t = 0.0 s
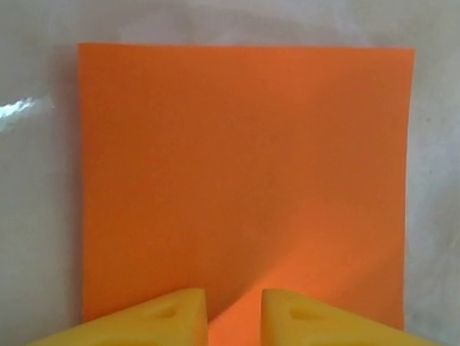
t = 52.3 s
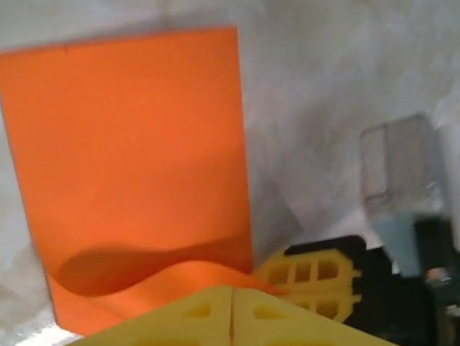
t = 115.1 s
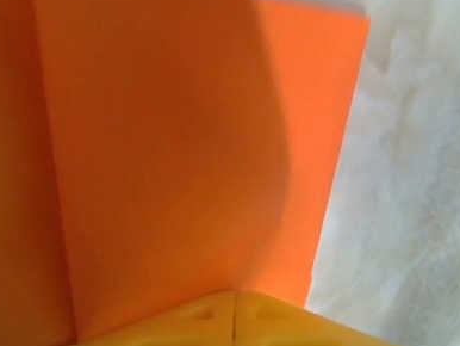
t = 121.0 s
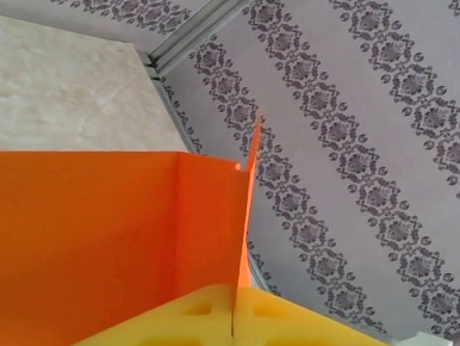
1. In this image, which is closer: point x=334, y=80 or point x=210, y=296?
point x=210, y=296
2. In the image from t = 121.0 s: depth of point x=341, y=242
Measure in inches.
30
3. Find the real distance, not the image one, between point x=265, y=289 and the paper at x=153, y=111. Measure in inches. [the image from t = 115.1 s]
2
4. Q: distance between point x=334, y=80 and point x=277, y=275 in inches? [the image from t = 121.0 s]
13
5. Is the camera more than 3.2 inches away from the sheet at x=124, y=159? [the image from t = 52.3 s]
yes
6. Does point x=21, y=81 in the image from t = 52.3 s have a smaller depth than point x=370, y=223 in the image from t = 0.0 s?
no
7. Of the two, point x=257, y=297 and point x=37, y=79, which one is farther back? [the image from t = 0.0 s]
point x=257, y=297
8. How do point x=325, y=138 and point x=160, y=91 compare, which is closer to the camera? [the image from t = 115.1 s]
point x=160, y=91
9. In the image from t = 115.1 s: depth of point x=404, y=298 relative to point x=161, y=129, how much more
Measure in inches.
4
